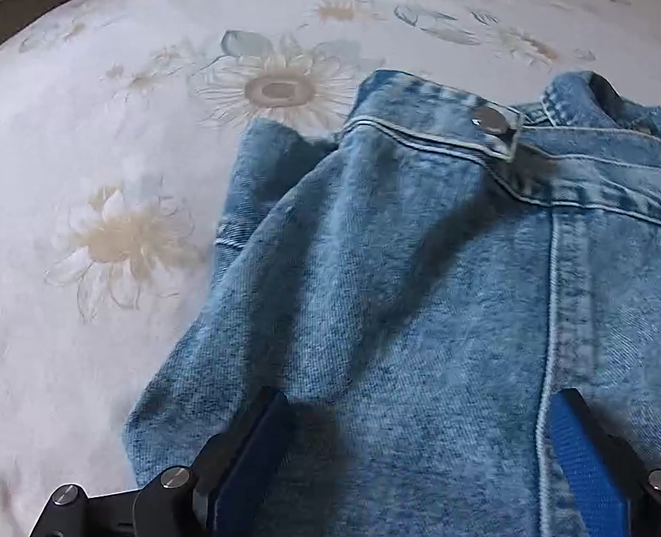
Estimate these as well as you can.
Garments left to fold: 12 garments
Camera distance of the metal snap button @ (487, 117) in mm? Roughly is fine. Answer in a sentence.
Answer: The depth is 158 mm.
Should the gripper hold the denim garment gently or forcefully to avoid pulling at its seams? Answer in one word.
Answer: Gently
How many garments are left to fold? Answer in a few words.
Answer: 12 garments
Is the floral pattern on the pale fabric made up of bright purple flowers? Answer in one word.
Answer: No
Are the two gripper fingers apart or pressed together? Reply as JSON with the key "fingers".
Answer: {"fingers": "apart"}
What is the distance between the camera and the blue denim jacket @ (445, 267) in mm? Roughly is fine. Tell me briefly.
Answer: Roughly 133 mm from the viewpoint.
